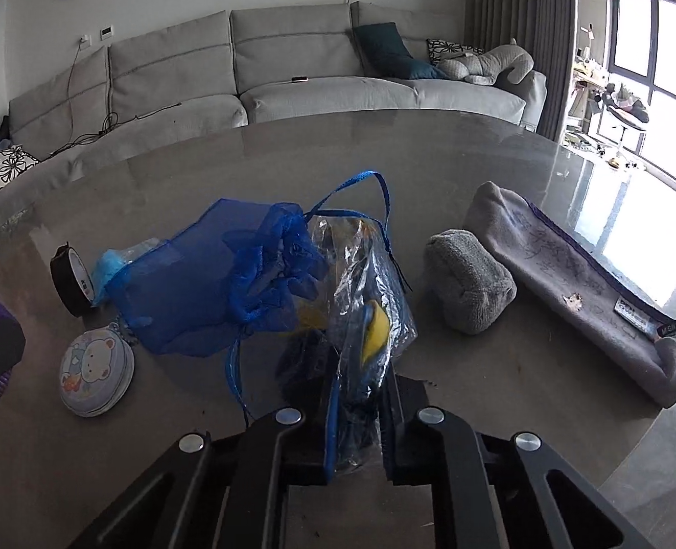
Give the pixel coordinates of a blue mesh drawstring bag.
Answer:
(217, 281)

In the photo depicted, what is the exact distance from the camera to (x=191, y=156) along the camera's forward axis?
44.5 centimetres

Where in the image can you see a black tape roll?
(69, 280)

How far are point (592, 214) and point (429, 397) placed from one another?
307mm

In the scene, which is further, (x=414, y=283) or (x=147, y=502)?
(x=414, y=283)

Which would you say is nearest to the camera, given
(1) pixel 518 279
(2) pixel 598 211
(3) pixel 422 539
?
(3) pixel 422 539

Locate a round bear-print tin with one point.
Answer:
[95, 371]

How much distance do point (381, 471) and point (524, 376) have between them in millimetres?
87

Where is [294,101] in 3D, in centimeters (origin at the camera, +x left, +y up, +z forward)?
(18.1, 67.5, 108.9)

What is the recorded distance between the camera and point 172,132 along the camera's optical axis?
3.237 ft

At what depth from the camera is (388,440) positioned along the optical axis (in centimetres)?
7.2

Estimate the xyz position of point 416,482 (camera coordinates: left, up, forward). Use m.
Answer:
(-0.019, -0.052, 0.063)

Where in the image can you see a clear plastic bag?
[360,296]

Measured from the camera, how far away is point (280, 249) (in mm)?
126

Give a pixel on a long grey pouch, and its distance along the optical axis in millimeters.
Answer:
(580,287), 167 millimeters

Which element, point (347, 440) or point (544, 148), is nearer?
point (347, 440)

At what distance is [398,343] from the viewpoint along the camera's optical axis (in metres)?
0.11

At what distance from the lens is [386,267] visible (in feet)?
0.41

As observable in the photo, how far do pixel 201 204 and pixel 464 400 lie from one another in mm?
293

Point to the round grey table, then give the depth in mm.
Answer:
(462, 174), 327 mm

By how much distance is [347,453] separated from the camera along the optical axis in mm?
96

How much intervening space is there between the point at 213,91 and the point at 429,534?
1.84 meters

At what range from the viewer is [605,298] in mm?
158
